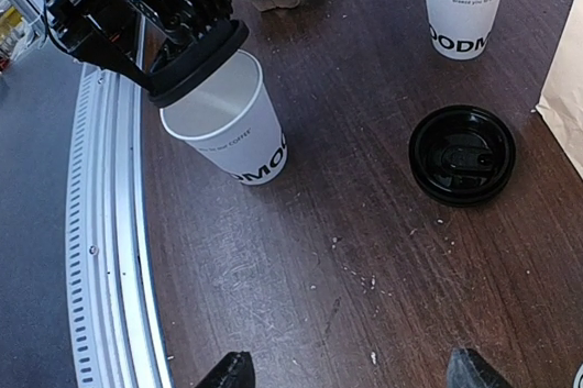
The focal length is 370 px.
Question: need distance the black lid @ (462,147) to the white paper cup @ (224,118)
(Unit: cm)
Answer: 19.6 cm

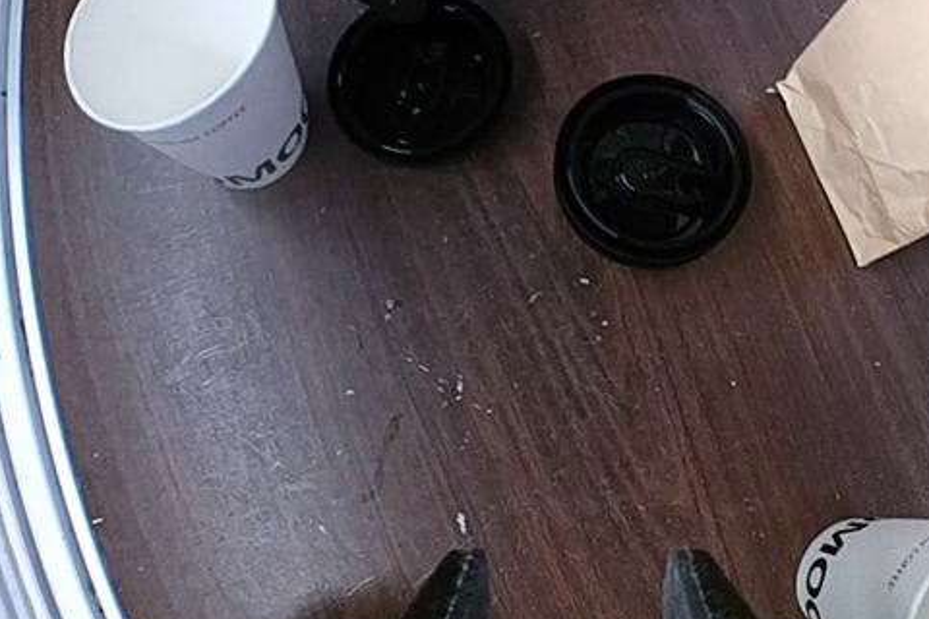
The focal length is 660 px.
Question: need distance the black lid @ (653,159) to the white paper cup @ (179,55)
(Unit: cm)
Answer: 20.9 cm

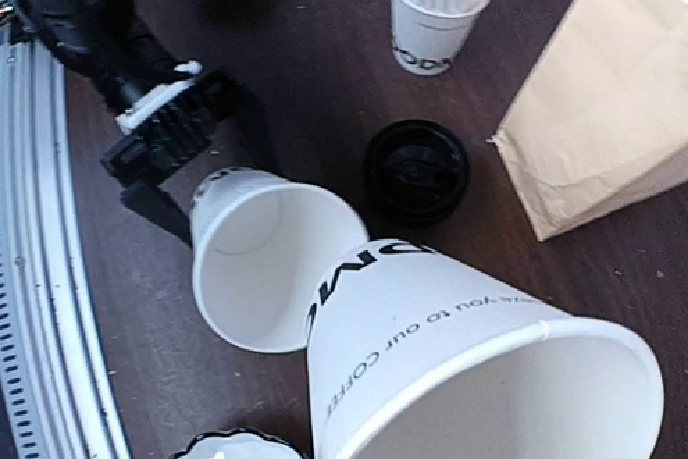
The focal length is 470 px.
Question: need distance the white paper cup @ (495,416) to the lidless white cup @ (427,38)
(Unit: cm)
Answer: 34.2 cm

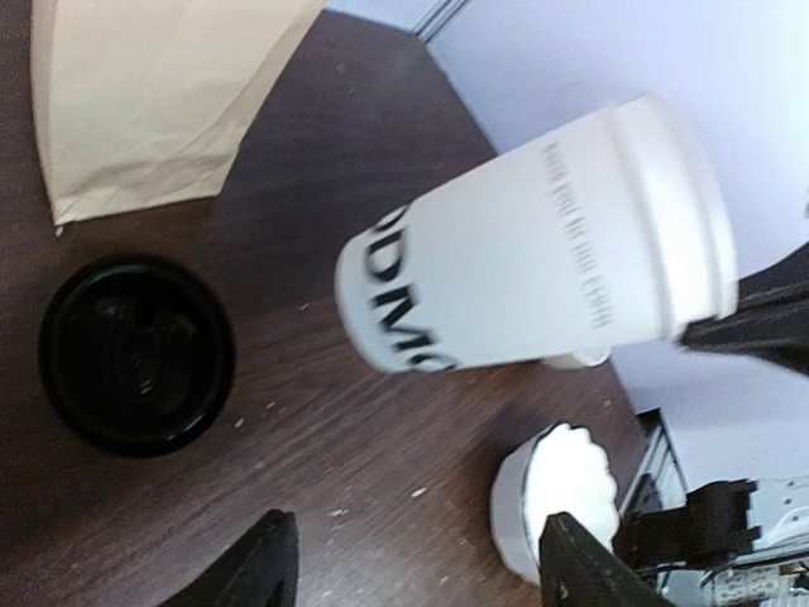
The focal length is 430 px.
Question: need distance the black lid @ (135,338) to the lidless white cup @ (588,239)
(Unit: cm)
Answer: 18.5 cm

